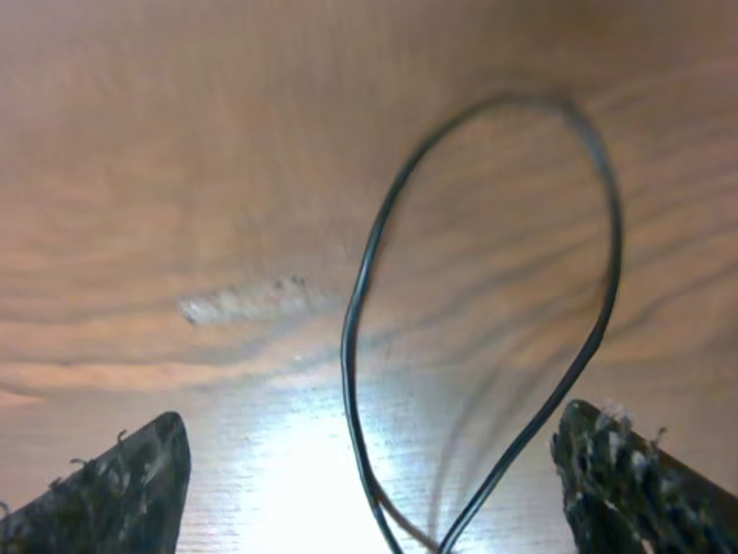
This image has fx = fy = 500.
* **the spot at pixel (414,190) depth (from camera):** 23.9 cm
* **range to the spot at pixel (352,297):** 24.9 cm
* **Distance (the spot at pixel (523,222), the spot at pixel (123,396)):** 23.5 cm
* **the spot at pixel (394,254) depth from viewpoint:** 24.3 cm
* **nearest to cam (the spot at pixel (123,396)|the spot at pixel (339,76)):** The spot at pixel (339,76)
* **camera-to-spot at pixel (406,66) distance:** 23.5 cm
